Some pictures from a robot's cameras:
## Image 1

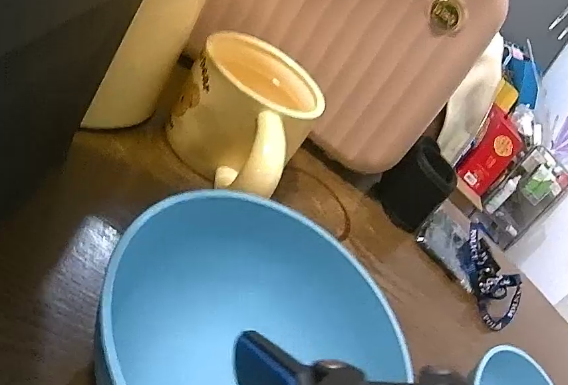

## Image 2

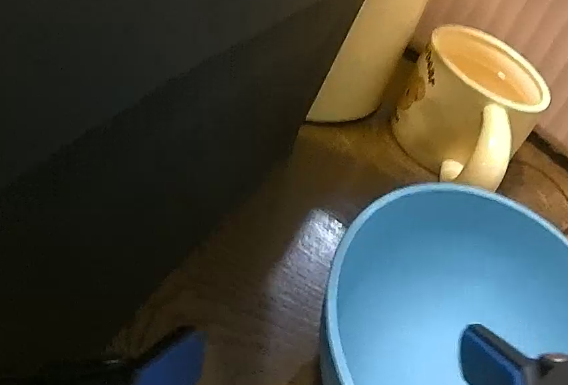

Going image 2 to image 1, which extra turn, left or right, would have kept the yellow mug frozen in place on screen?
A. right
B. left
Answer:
B.
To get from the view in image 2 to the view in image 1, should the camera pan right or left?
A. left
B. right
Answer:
B.
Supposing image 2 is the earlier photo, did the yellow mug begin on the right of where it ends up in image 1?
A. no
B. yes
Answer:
B.
